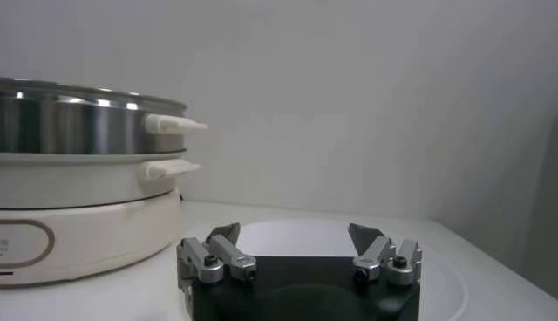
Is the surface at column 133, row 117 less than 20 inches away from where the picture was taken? yep
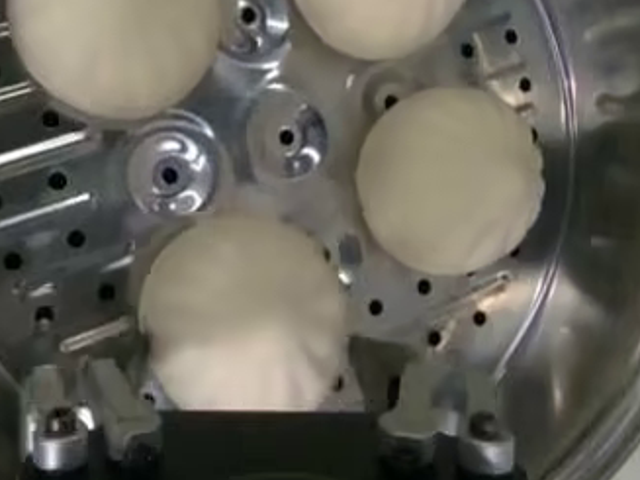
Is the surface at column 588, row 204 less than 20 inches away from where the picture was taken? yep
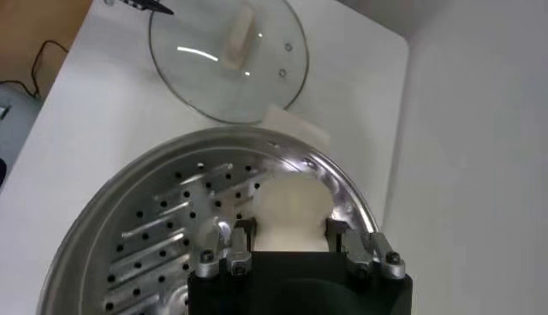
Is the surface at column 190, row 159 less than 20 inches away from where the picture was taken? yep
